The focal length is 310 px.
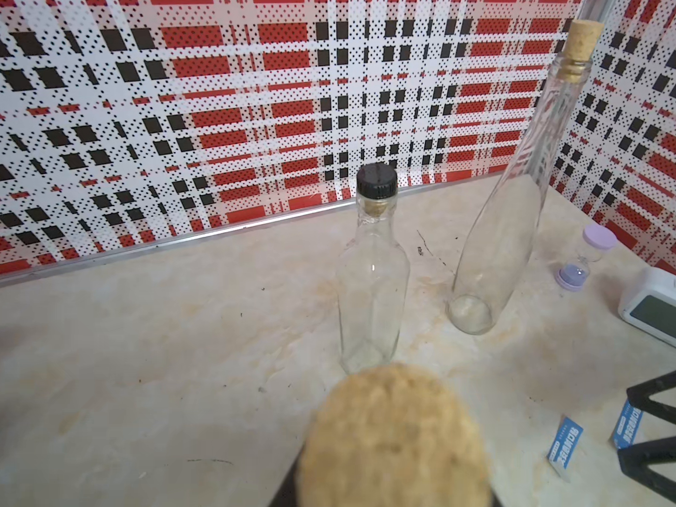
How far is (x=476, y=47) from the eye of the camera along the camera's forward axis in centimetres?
53.5

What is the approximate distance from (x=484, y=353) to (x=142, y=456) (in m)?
0.408

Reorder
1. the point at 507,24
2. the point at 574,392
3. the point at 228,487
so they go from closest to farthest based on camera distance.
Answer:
the point at 228,487
the point at 574,392
the point at 507,24

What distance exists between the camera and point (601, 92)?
551mm

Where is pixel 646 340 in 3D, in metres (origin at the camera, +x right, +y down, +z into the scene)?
(0.447, 0.119, 0.395)

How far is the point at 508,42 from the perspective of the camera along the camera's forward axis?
542 millimetres

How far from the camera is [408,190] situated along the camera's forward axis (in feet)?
2.229

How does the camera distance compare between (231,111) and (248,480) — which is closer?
(248,480)

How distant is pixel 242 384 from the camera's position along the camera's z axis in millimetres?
402

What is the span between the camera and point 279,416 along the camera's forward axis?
0.373 metres

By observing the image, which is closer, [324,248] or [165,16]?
[165,16]

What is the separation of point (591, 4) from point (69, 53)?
80.8 cm

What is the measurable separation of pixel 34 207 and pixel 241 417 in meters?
0.430

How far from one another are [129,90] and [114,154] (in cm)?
9.7

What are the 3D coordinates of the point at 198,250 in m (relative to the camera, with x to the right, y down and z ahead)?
(-0.224, -0.005, 0.558)

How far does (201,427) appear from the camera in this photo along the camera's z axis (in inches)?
14.65

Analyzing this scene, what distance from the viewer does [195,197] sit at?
0.590 metres

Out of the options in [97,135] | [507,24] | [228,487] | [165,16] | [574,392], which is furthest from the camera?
[507,24]

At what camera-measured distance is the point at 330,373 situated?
1.322 ft

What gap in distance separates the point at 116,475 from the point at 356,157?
21.48 inches

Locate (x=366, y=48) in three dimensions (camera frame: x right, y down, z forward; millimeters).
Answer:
(48, -305, 497)

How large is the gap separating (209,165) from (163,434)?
37.2cm

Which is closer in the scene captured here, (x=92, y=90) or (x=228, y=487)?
(x=228, y=487)
